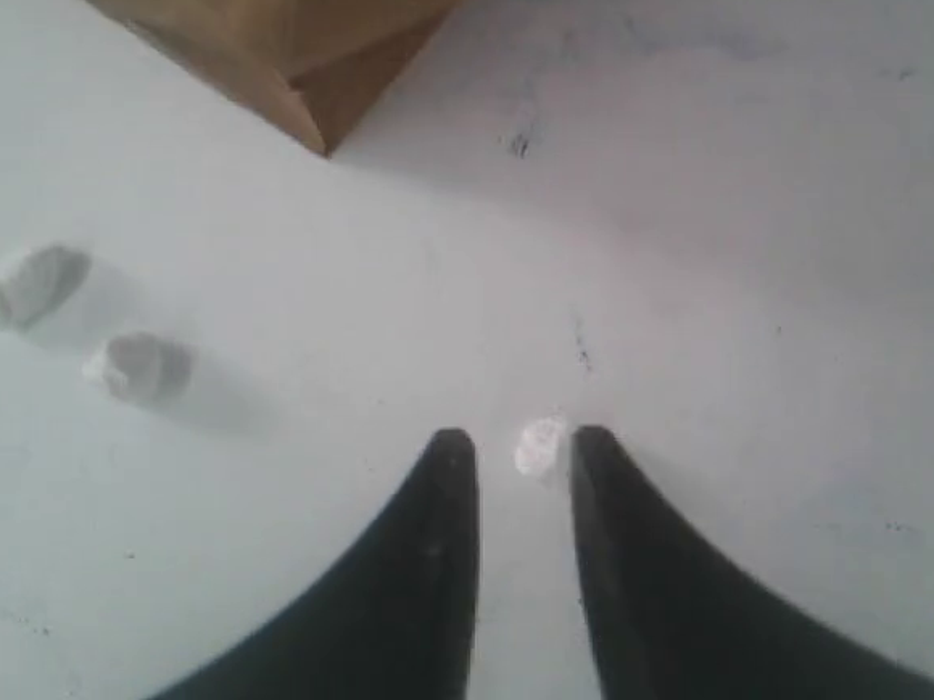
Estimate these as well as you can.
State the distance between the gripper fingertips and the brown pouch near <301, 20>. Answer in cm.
12.5
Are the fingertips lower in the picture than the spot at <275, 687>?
no
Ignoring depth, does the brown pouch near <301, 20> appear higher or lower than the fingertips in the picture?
higher
